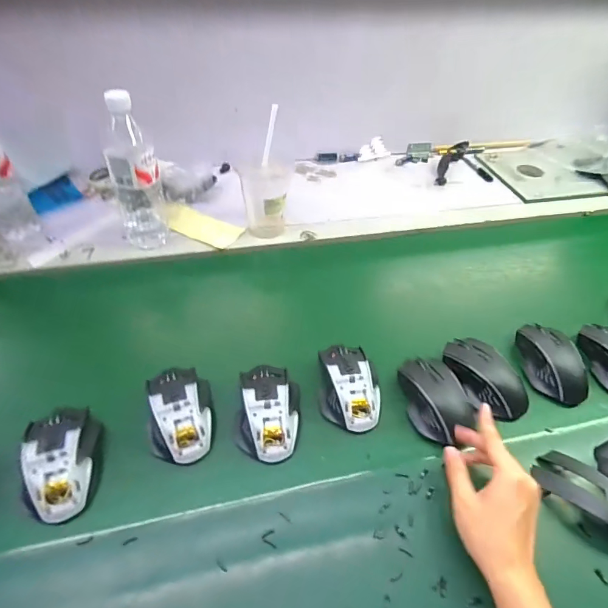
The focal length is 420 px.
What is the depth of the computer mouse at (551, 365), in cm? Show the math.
Endpoints: (533, 324), (572, 407)
Real size ≈ 12.1 cm
Size in pixels = √((572 - 533)² + (407 - 324)²) = 92 px
Depth = focal length × real size / size in pixels = 420 × 12.1 / 92 = 55.2 cm
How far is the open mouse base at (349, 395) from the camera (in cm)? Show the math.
Endpoints: (349, 347), (349, 432)
Real size ≈ 10.4 cm
Size in pixels = 432 - 347 = 85 px
Depth = focal length × real size / size in pixels = 420 × 10.4 / 85 = 51.4 cm
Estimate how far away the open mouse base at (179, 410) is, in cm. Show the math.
Endpoints: (176, 368), (186, 465)
Real size ≈ 11.1 cm
Size in pixels = √((186 - 176)² + (465 - 368)²) = 98 px
Depth = focal length × real size / size in pixels = 420 × 11.1 / 98 = 47.6 cm
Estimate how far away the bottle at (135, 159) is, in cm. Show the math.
Endpoints: (111, 89), (155, 248)
Real size ≈ 24.9 cm
Size in pixels = √((155 - 111)² + (248 - 89)²) = 165 px
Depth = focal length × real size / size in pixels = 420 × 24.9 / 165 = 63.4 cm
